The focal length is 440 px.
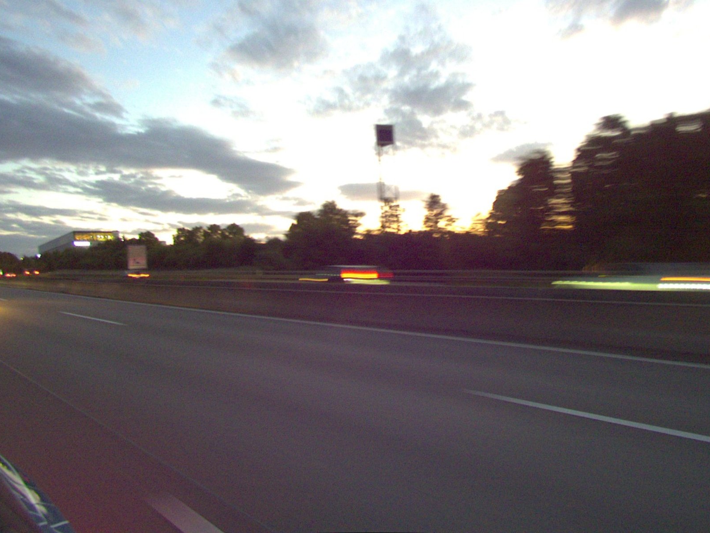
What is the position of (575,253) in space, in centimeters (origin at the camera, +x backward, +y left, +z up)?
(-3240, -1651, 96)

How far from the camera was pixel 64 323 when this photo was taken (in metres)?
14.0

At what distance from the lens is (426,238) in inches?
2384

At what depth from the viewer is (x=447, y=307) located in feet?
33.9

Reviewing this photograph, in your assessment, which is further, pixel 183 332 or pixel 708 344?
pixel 183 332

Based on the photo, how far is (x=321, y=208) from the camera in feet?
260

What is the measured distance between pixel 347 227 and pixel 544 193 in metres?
33.6

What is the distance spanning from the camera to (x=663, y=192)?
28.7 m

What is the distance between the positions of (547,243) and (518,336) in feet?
90.1

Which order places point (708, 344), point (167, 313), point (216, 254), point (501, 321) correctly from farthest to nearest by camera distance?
1. point (216, 254)
2. point (167, 313)
3. point (501, 321)
4. point (708, 344)

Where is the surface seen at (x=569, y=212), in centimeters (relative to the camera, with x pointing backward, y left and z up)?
(-3337, -1656, 400)

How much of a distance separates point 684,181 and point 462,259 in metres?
16.9

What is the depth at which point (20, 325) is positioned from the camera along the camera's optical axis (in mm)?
13891

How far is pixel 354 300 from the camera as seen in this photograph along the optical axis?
489 inches

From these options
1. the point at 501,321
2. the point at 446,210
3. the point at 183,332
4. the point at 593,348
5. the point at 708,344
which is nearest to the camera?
the point at 708,344

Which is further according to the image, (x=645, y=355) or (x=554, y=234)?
(x=554, y=234)

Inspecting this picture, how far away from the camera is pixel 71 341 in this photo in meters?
10.1

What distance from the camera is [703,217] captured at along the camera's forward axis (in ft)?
87.7

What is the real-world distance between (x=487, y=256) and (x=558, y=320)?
30.5 m

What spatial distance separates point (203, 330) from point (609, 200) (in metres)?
28.7

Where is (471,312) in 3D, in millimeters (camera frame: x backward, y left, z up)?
(-9867, -2633, -994)

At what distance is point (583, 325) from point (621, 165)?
88.8ft

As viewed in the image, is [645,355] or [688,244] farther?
[688,244]
